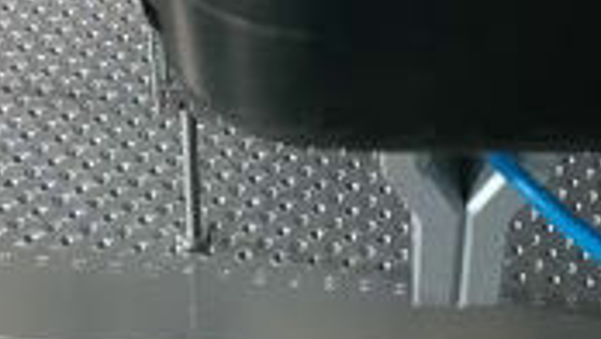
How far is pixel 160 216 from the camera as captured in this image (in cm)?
61.9

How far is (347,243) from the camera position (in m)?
0.613

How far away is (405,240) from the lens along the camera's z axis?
617mm

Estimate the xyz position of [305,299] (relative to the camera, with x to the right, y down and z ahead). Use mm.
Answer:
(3, 72, 583)

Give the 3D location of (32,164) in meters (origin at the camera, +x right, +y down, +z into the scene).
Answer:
(-0.159, -0.003, 0.643)

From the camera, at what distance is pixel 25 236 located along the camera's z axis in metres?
0.604

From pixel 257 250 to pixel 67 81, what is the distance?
7.34 inches

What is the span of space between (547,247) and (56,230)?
0.940 ft

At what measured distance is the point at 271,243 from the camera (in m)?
0.610

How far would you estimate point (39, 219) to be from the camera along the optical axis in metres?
0.613

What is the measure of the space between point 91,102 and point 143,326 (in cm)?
18.1

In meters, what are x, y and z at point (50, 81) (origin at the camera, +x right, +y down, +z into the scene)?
(-0.160, -0.056, 0.694)

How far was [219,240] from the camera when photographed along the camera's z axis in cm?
60.9

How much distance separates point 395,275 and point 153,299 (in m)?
0.136

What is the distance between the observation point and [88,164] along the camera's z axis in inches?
25.42

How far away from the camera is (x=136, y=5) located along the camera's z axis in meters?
0.755

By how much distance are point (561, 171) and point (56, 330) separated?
1.066ft
